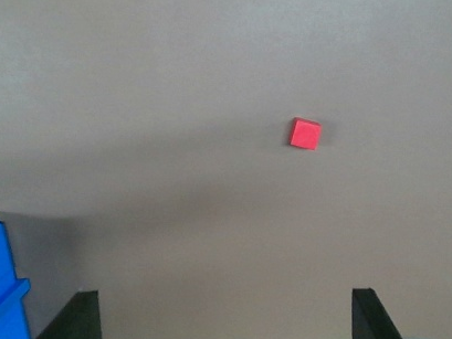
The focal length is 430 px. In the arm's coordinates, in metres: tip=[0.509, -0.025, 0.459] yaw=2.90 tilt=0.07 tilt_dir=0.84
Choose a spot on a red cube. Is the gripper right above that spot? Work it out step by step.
Red cube: at (304, 130)
Where the gripper would land: (255, 123)
Offset right in the image ≈ 0.068 m
Offset up in the image ≈ -0.006 m
Image right, in the arm's axes = (cos(yaw), sin(yaw)) = (cos(2.90), sin(2.90)) = (-0.971, 0.239)
Image up, in the arm's axes = (-sin(yaw), cos(yaw)) = (-0.239, -0.971)
Move = offset right × image right + offset up × image up = 0.068 × (-0.971, 0.239) + (-0.006) × (-0.239, -0.971) = (-0.065, 0.022) m
Goal = tip + move = (0.509, -0.025) + (-0.065, 0.022) = (0.444, -0.003) m
Distance to move = √((-0.065)² + 0.022²) = 0.069 m
Lined up (within 0.02 m)? 0.069 ≥ 0.02, so no
